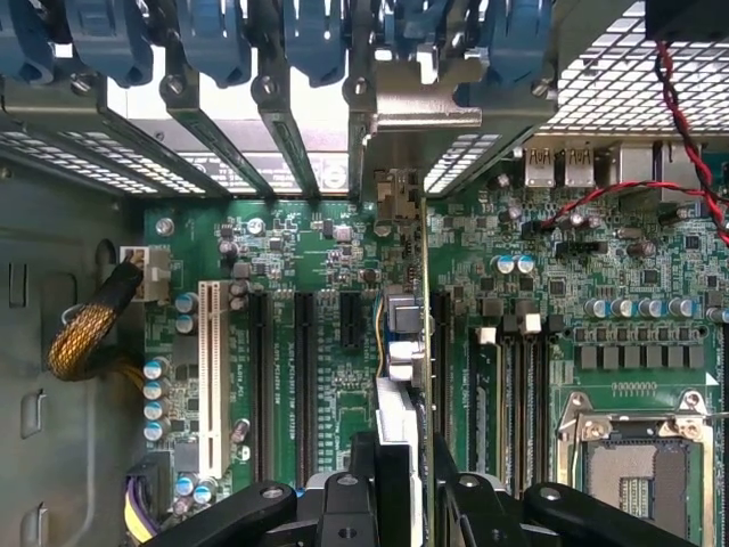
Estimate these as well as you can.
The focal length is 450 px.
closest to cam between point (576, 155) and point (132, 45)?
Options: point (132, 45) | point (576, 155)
point (132, 45)
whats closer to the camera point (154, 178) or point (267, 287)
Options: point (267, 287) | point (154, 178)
point (154, 178)
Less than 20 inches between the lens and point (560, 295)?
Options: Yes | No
Yes
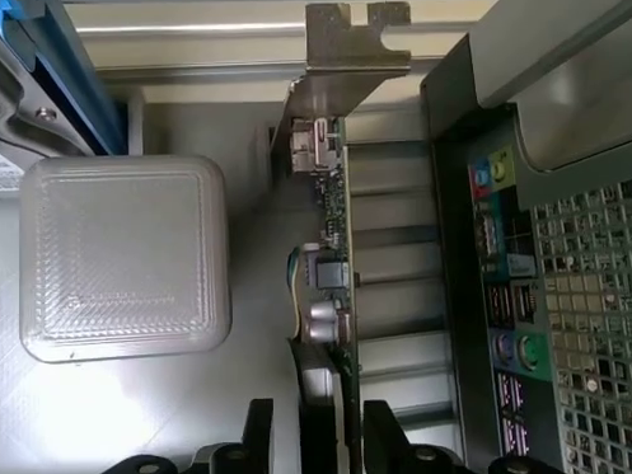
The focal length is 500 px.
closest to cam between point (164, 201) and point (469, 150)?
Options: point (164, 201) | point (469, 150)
point (164, 201)
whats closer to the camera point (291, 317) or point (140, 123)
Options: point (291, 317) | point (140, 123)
point (140, 123)
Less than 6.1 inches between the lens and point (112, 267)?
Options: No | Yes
Yes
